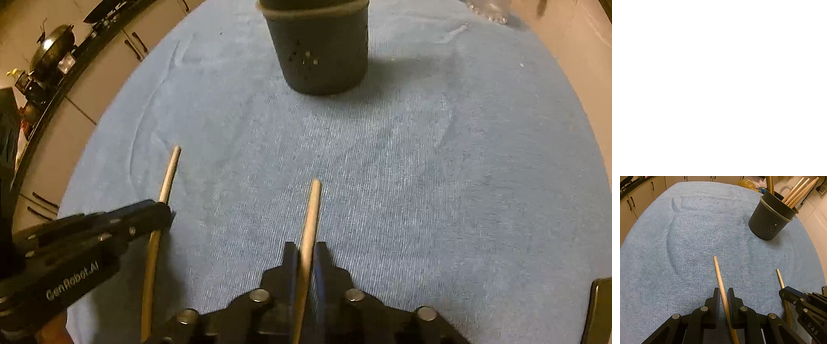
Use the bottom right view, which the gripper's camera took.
As the crow flies, the blue cloth at (694,242) to point (691,228) is four centimetres.
Comparing how far the wooden chopstick at (719,275) and the blue cloth at (694,242) are from the camera, the farther is the blue cloth.
The distance from the camera to point (701,314) comes out to seven centimetres.
Along the camera's viewing axis, the dark utensil cup at (770,219) is fifteen centimetres out.
